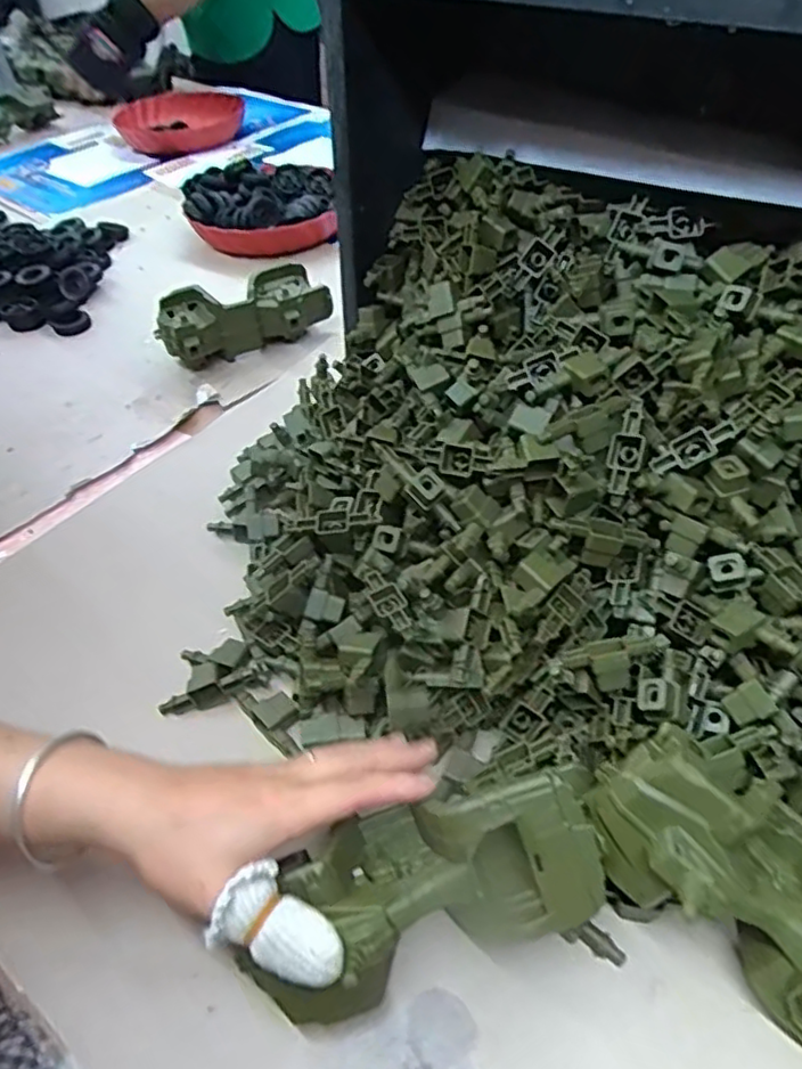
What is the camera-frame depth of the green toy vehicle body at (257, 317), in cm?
79.5
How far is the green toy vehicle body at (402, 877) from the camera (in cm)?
34.8
